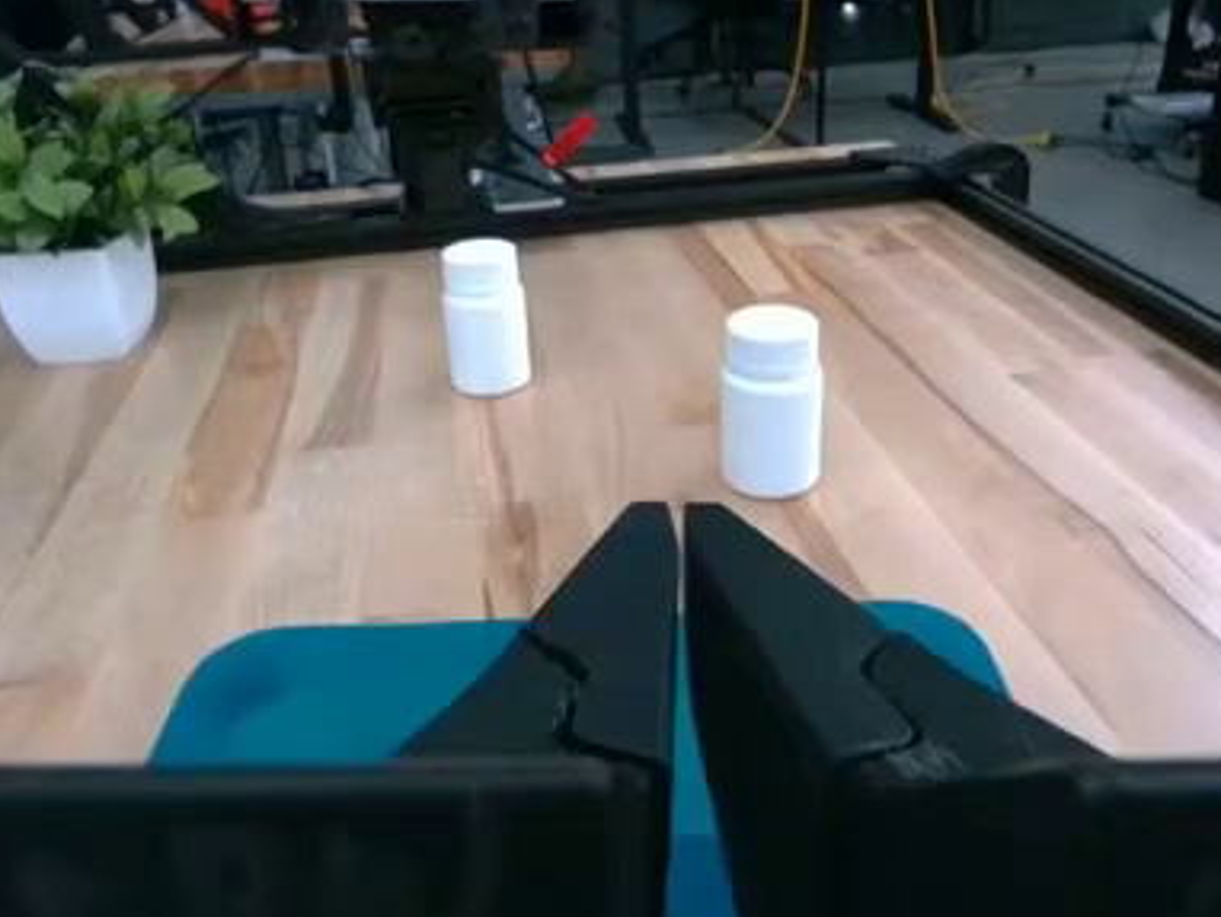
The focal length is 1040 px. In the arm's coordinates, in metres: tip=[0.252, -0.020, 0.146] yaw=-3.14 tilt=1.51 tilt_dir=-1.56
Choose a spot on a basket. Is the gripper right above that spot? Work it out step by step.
Basket: at (318, 691)
Going straight down, the gripper lands: below the image
Offset right in the image ≈ -0.088 m
Offset up in the image ≈ 0.107 m
Image right, in the arm's axes = (cos(yaw), sin(yaw)) = (cos(-3.14), sin(-3.14)) = (-1.000, -0.002)
Image up, in the arm's axes = (-sin(yaw), cos(yaw)) = (0.002, -1.000)
Move = offset right × image right + offset up × image up = -0.088 × (-1.000, -0.002) + 0.107 × (0.002, -1.000) = (0.088, -0.107) m
New position = tip + move = (0.252, -0.020) + (0.088, -0.107) = (0.340, -0.127) m
Length of the move = √(0.088² + (-0.107)²) = 0.139 m
Lined up (within 0.02 m)? 0.139 ≥ 0.02, so no
